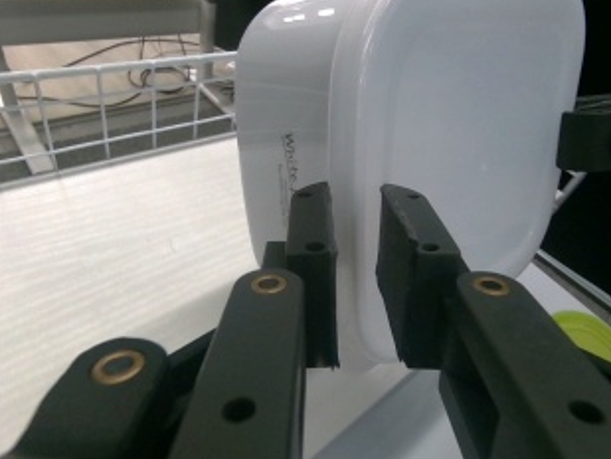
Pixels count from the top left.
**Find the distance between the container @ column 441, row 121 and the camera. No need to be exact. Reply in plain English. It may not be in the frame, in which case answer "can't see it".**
That's 148 mm.

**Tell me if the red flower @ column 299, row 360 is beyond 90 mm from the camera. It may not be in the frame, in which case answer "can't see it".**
can't see it

